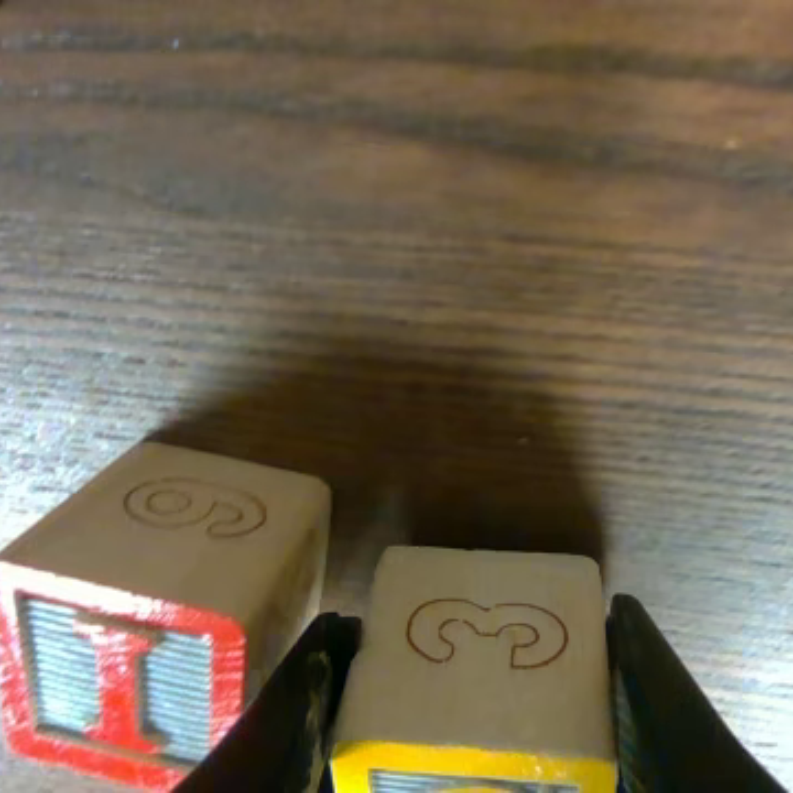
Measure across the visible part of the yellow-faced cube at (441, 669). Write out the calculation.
True size ≈ 2.9 cm
Opposite edges: (351, 669), (606, 669)
Apparent size = 606 − 351 = 255 px
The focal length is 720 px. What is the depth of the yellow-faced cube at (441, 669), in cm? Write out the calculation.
Depth = focal length × true size ÷ apparent size = 720 × 2.9 ÷ 255 = 8.2 cm
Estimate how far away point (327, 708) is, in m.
0.08
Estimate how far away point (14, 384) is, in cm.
10.4
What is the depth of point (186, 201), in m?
0.09
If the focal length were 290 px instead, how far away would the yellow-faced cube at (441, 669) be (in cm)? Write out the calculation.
Depth = focal length × true size ÷ apparent size = 290 × 2.9 ÷ 255 = 3.3 cm
